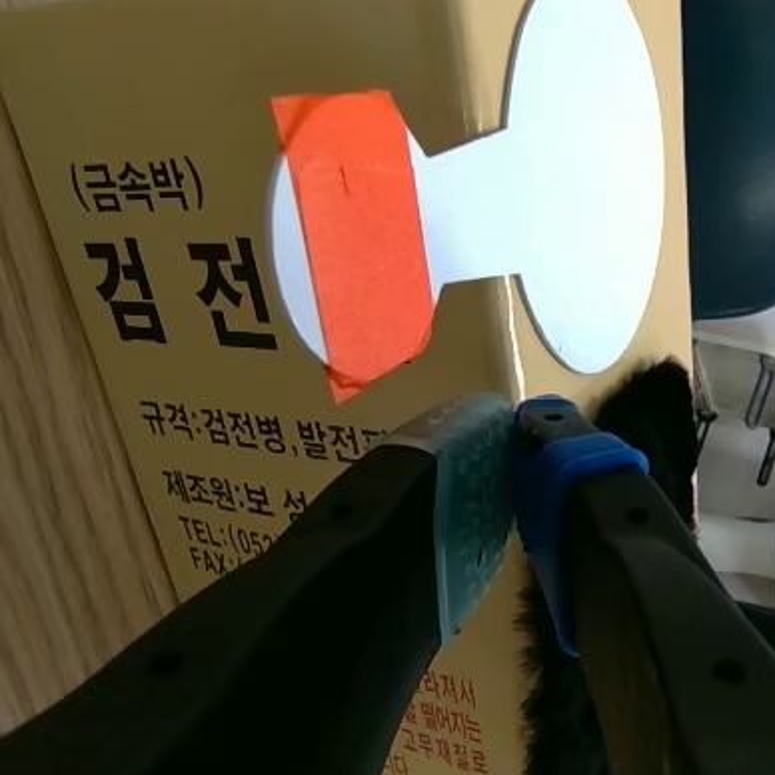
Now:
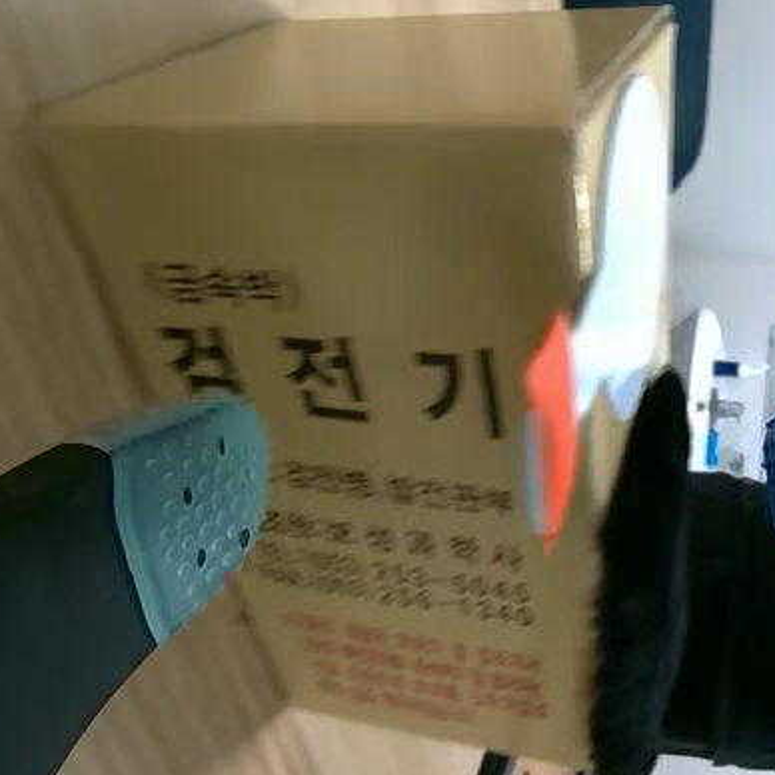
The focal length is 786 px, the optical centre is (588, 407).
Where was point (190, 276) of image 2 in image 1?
[110, 177]
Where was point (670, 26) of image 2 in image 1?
out of view
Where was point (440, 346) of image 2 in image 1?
hidden
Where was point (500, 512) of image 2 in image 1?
hidden
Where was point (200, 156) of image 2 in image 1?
[107, 28]
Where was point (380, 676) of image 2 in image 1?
hidden
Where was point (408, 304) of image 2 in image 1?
hidden
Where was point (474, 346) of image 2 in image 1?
hidden
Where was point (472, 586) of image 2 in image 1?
hidden
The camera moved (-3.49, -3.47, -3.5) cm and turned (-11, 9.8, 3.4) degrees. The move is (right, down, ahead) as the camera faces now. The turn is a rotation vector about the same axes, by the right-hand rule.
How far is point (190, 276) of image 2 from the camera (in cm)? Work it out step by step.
In image 1: (110, 177)
Lens distortion: too large to triangulate
Depth ≈ 14.7 cm
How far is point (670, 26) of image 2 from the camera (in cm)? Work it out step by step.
In image 1: out of view, so can't triangulate
Depth ≈ 18.6 cm
